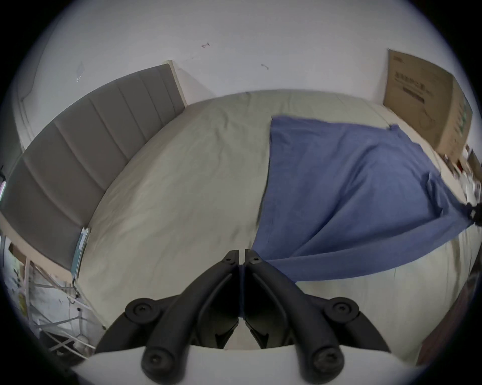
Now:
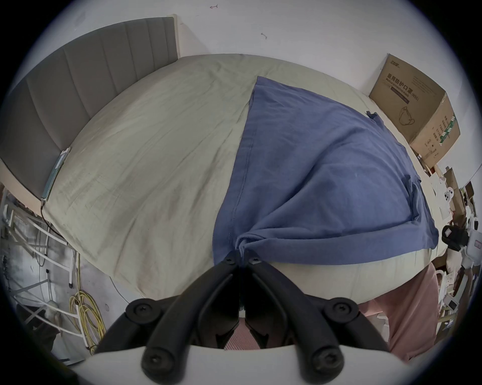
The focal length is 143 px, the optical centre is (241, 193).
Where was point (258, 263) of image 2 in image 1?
on the gripper
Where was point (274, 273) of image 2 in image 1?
on the gripper
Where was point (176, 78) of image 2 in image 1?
[182, 141]
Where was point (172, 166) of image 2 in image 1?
hidden
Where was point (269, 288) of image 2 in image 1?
on the gripper
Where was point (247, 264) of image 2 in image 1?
on the gripper
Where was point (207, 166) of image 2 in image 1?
hidden
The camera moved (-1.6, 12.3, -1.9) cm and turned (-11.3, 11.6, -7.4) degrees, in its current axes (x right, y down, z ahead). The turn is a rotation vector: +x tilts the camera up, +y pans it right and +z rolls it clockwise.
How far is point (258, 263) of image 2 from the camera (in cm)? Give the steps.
Same point in image 1: it moves with the camera, so can't triangulate
Depth: about 8.3 cm
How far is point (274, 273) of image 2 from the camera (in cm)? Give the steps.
Same point in image 1: it moves with the camera, so can't triangulate
Depth: about 7.2 cm
